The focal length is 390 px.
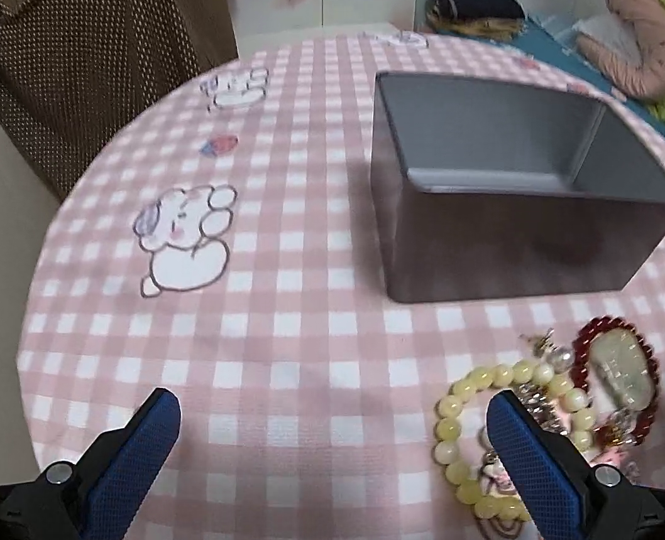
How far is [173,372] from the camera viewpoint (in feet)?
0.508

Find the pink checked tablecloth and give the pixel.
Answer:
(283, 332)

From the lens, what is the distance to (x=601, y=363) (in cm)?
14.6

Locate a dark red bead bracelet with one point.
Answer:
(642, 345)

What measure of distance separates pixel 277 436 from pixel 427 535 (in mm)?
70

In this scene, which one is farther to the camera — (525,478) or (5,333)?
(5,333)

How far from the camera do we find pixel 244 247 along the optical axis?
19.6 cm

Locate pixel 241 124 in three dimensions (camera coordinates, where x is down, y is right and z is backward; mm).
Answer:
(-110, -68, -271)

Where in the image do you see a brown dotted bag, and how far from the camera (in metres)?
(101, 49), 0.550 metres

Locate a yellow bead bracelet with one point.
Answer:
(453, 427)

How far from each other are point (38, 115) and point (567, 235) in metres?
0.962

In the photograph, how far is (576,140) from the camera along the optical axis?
20.0 cm

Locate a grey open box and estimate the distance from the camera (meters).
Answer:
(510, 175), 0.226 meters

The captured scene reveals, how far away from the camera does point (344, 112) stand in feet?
0.903

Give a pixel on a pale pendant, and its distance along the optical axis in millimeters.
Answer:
(620, 374), 141 millimeters

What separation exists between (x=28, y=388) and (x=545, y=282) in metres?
0.264

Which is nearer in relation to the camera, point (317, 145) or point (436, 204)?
point (436, 204)

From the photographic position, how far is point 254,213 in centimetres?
21.2

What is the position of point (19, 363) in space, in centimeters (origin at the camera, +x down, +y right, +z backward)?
(4.9, -17.0, -15.4)

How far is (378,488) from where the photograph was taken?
125mm

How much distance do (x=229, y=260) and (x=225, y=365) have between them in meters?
0.058

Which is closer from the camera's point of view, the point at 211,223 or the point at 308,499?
the point at 308,499

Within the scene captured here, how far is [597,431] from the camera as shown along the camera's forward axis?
0.127m
